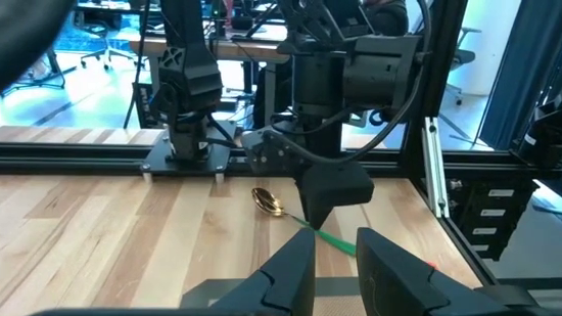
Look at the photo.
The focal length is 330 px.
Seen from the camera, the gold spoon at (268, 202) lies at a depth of 47.7 centimetres.
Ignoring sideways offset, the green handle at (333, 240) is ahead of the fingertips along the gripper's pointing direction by 27.1 centimetres.
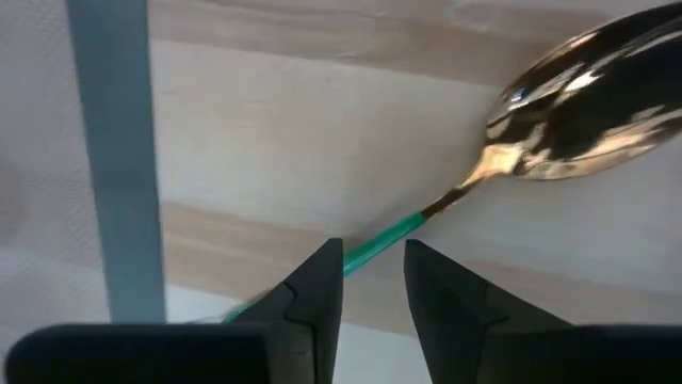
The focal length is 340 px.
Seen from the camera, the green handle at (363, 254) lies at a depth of 11.5 centimetres.
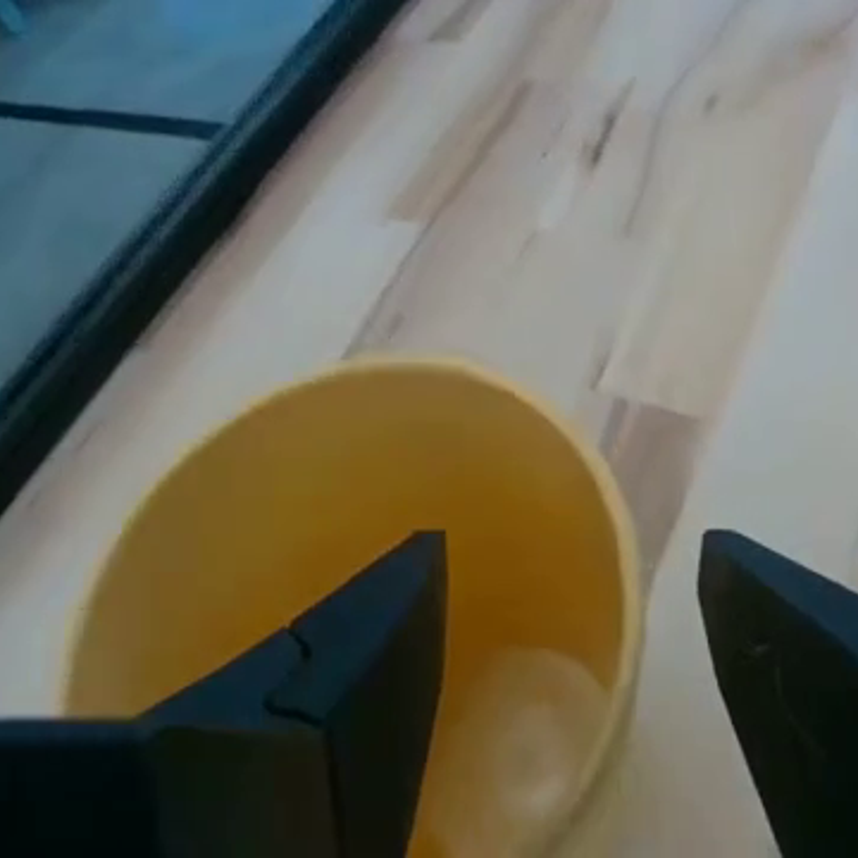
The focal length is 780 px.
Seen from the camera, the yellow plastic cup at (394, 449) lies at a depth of 12.1 centimetres.
